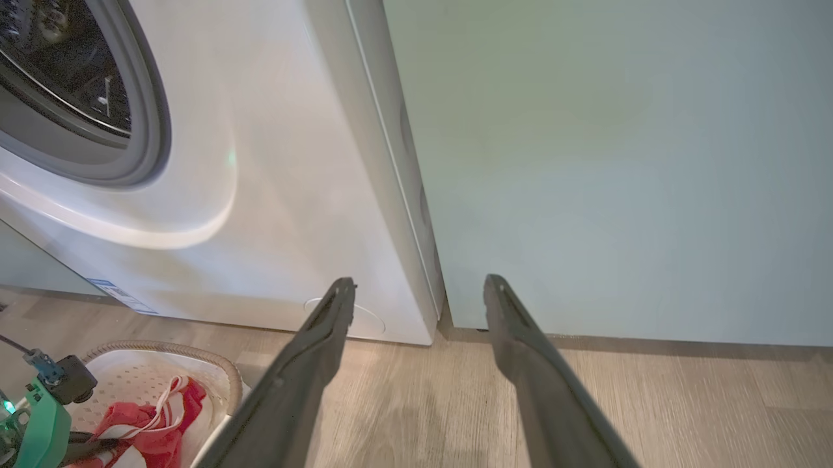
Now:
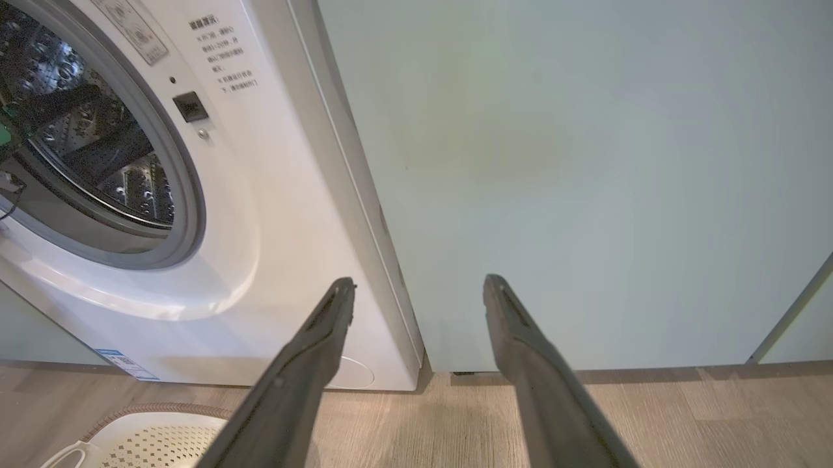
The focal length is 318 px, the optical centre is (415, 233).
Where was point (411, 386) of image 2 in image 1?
[427, 340]
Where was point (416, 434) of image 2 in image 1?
[430, 393]
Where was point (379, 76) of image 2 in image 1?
out of view
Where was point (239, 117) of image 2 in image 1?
out of view
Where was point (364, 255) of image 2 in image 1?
[375, 171]
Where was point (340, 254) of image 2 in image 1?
[342, 168]
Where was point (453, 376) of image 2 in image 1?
[475, 332]
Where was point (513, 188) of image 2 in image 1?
[623, 58]
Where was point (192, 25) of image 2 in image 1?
out of view
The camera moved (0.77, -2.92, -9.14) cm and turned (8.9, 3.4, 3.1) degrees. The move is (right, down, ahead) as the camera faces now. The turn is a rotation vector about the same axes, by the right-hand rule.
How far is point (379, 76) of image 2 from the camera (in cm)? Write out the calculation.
Match in image 1: out of view, so can't triangulate
Estimated depth ≈ 21.5 cm
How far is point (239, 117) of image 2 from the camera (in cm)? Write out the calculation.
Match in image 1: out of view, so can't triangulate
Estimated depth ≈ 23.7 cm
